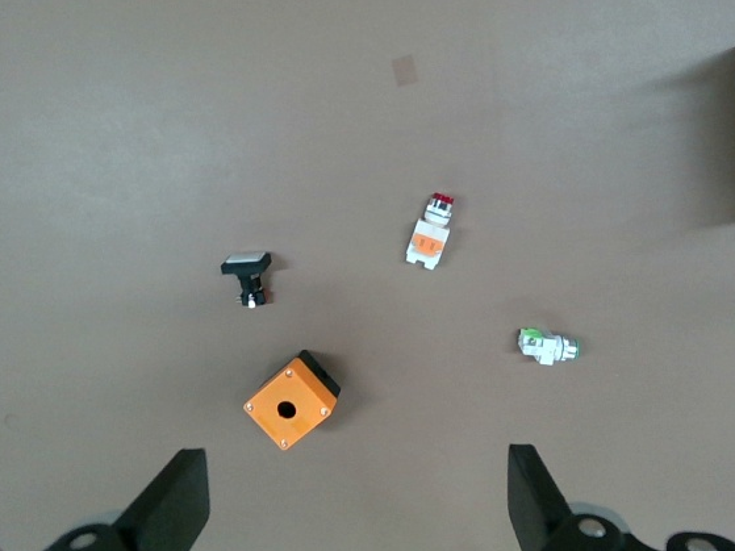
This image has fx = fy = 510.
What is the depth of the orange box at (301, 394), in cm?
57.7
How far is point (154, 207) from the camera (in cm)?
61.0
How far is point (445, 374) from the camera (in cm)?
61.8
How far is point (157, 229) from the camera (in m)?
0.615
